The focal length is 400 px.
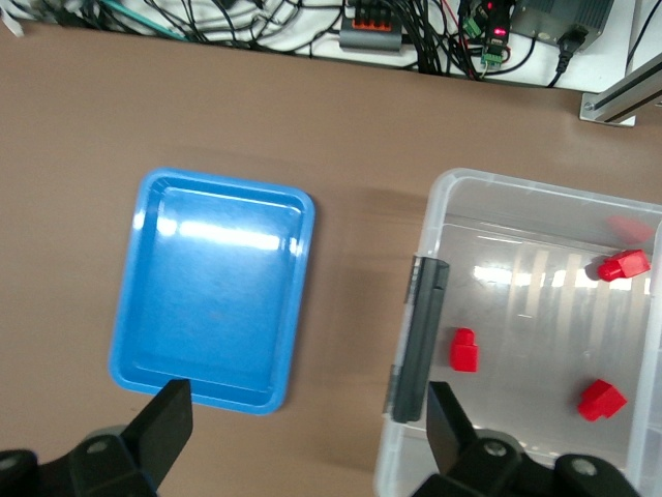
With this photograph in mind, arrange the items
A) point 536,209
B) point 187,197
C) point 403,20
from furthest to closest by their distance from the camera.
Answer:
point 187,197 → point 403,20 → point 536,209

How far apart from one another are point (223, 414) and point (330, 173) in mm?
395

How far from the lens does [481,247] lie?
1.902 feet

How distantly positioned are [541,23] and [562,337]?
0.44 m

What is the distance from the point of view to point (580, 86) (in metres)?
0.58

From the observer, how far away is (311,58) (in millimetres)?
608

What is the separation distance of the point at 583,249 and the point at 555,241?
4.2 cm

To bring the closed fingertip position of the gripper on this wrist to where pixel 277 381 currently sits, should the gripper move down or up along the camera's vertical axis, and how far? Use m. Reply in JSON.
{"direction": "down", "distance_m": 0.121}

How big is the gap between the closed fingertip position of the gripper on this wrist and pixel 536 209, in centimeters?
41.4

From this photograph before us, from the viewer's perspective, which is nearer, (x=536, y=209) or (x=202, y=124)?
(x=536, y=209)

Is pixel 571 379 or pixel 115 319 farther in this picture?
pixel 115 319

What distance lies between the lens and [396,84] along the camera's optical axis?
1.965ft

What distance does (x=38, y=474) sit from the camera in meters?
0.10

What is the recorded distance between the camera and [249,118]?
60.8 centimetres

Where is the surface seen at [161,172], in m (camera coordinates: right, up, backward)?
(-0.251, 0.117, -0.582)

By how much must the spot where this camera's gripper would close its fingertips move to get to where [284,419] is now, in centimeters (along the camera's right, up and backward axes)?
(-6.3, -18.6, -43.0)

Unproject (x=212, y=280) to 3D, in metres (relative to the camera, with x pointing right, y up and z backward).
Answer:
(-0.183, -0.041, -0.604)

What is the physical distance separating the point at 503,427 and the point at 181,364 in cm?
48.3

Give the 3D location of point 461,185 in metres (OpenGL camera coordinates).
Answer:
(0.141, 0.074, -0.441)

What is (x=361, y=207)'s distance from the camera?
23.49 inches

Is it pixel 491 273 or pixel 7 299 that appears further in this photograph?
pixel 7 299

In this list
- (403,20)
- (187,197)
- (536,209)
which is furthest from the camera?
(187,197)

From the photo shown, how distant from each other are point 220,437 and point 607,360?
0.58 m

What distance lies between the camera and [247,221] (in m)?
0.60

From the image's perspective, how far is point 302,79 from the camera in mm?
606

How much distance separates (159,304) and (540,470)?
23.46 inches

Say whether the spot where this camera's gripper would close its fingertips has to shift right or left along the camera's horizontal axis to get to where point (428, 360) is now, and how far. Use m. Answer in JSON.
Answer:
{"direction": "right", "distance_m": 0.110}
